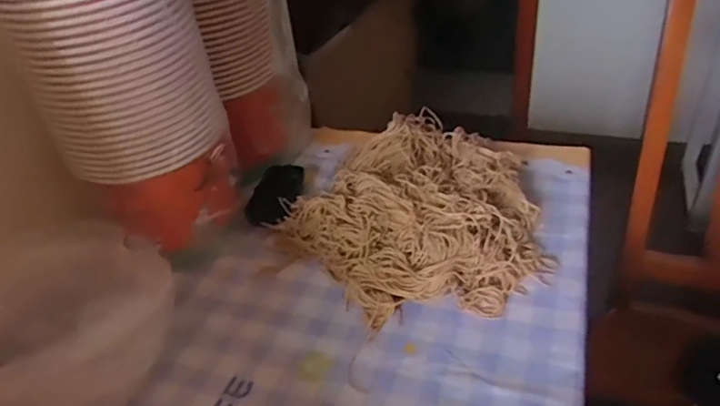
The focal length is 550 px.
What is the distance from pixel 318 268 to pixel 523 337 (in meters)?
0.22

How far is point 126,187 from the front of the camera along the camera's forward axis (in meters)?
0.55

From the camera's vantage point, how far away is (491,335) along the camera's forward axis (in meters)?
0.50

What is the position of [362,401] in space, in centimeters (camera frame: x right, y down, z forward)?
(0.2, 16.7, 46.0)

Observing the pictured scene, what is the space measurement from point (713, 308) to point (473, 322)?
652mm

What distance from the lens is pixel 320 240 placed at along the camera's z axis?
1.915 feet

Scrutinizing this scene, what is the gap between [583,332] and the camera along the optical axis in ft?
1.65

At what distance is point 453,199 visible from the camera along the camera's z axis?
0.59 metres

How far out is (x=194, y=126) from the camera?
0.53 metres

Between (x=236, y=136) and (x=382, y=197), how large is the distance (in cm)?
23.7

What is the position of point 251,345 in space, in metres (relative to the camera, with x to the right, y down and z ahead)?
(-0.103, 0.135, 0.520)

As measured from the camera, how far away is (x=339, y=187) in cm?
62.5

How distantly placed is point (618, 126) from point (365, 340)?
2.21 metres

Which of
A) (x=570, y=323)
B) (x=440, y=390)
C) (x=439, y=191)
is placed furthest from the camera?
(x=439, y=191)

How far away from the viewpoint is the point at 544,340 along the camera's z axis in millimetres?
495

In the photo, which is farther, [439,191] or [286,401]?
[439,191]

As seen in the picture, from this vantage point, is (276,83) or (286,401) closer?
(286,401)

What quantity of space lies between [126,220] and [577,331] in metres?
0.46

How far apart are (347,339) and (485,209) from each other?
0.19 m

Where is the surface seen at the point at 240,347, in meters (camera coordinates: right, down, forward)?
(-0.114, 0.137, 0.520)

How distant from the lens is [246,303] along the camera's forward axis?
1.844 ft

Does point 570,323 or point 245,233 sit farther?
point 245,233

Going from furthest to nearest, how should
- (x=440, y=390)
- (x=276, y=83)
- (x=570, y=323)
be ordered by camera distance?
(x=276, y=83) → (x=570, y=323) → (x=440, y=390)
